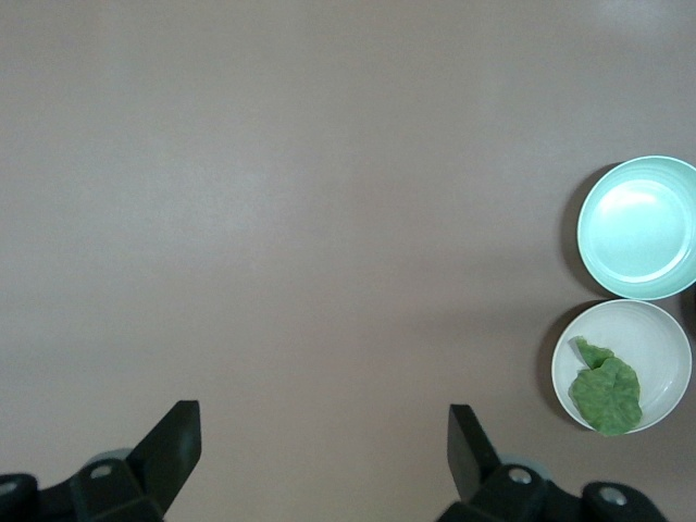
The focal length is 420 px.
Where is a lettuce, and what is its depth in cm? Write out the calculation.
Pixel: (606, 397)
Endpoints: (605, 348), (605, 435)
Size in pixels = 435 - 348 = 87 px
True size ≈ 12.7 cm
Distance = focal length * true size / size in pixels = 420 * 12.7 / 87 = 61.3 cm
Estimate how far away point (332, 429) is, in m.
0.63
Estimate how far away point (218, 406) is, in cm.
62.7
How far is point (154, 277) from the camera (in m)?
0.61
